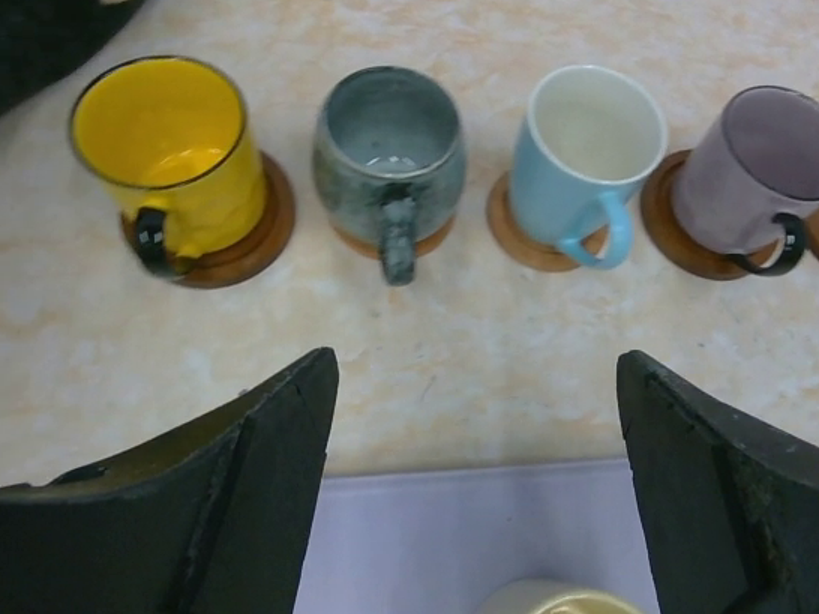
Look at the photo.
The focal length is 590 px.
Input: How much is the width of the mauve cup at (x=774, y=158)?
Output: 0.082 m
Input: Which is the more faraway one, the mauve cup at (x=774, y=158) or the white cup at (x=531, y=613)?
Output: the mauve cup
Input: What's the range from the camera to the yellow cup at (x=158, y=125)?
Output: 0.343 m
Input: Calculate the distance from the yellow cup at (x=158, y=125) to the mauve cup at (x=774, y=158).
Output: 0.408 m
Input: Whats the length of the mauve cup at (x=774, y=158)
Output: 0.116 m
